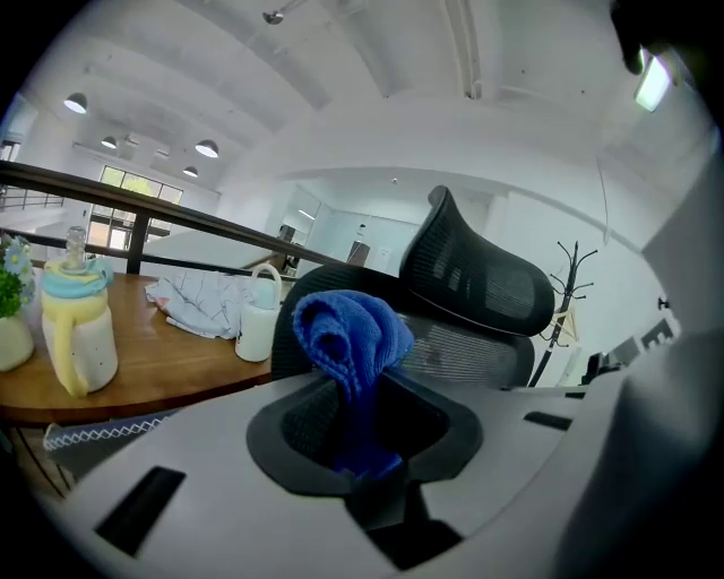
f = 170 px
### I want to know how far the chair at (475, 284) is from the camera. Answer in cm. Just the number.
21.7

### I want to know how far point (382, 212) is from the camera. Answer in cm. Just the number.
360.5

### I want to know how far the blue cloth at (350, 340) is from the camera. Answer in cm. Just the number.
9.0

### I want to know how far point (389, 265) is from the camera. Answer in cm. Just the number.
357.3

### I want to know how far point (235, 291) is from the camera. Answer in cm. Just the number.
46.5

